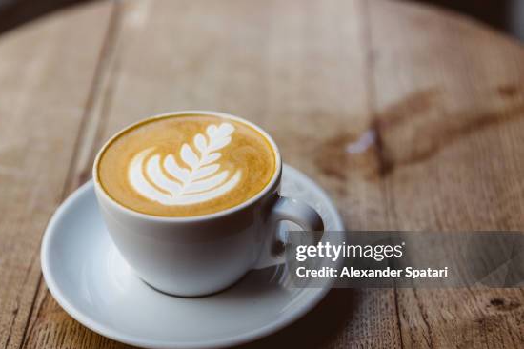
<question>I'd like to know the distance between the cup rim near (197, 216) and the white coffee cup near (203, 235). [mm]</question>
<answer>about 10 millimeters</answer>
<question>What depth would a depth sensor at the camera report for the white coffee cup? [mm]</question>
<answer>about 455 millimeters</answer>
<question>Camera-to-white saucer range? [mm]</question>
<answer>about 480 millimeters</answer>
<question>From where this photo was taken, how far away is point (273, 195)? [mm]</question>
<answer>about 478 millimeters</answer>
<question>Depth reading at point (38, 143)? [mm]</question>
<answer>about 613 millimeters</answer>
